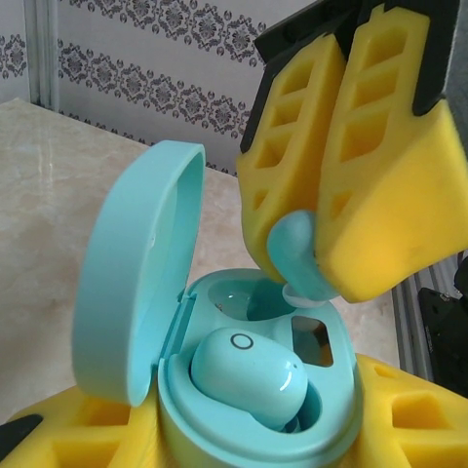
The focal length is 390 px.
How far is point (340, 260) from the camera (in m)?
0.075
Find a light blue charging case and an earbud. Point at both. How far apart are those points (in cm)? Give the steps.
Light blue charging case: at (121, 341), depth ≈ 5.8 cm
Earbud: at (242, 370), depth ≈ 6.8 cm
Offset across the image ≈ 2.0 cm
Depth offset = 6.8 − 5.8 = 1.0 cm
Distance = √(offset across the image² + depth offset²) = √(2.0² + 1.0²) = 2.2 cm
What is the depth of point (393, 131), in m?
0.074
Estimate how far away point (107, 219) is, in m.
0.061
